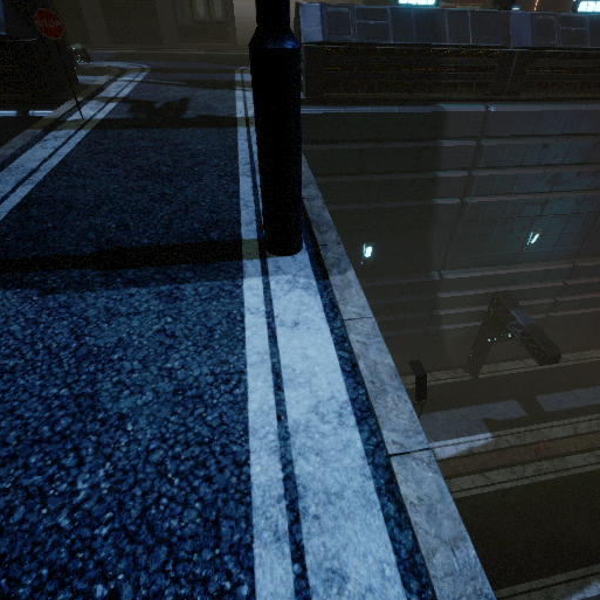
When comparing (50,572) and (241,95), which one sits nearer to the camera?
(50,572)

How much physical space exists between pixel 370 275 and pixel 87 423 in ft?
39.8

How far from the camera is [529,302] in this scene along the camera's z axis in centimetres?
1583

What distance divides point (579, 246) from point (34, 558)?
18079 mm

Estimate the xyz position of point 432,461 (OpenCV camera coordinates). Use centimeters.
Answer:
(81, 99, 223)

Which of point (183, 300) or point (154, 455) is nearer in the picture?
point (154, 455)

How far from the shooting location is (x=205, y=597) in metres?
1.80

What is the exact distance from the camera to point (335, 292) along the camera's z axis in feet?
11.5

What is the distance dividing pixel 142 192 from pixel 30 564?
4456 mm

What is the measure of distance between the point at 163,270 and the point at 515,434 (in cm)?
1673

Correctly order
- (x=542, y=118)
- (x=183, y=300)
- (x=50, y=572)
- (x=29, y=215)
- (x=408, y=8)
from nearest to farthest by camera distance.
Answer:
(x=50, y=572) → (x=183, y=300) → (x=29, y=215) → (x=408, y=8) → (x=542, y=118)

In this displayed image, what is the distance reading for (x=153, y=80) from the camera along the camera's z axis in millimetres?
11630

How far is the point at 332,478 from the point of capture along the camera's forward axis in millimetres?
2197

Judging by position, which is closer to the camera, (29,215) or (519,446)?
(29,215)

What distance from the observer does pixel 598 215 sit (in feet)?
44.5

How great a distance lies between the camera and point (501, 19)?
390 inches

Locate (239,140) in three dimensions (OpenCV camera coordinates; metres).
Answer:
(-1.11, -2.99, 7.15)

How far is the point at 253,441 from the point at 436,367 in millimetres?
17421

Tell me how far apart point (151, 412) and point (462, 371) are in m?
18.1

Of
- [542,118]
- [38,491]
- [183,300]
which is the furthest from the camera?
[542,118]

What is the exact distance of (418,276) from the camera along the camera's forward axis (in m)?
14.2

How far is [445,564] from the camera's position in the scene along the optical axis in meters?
1.82

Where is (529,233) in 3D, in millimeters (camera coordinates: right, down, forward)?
(8769, -2538, 13603)
